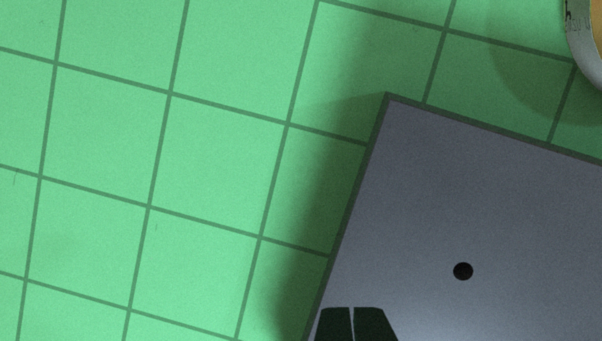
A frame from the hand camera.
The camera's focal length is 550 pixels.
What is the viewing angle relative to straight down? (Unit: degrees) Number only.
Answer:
13
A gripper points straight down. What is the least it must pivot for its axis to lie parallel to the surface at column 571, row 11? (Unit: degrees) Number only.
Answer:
0
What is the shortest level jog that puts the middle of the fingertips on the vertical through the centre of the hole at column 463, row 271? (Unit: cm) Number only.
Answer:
4.6
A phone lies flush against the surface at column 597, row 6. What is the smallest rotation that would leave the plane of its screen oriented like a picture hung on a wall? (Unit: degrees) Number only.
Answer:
45
